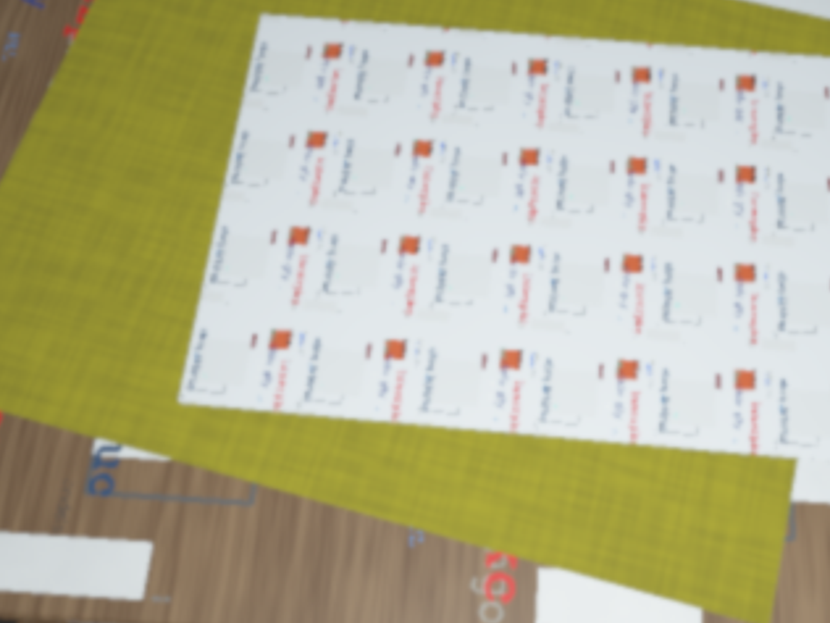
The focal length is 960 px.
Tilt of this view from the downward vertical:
23°
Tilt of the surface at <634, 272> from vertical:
90°
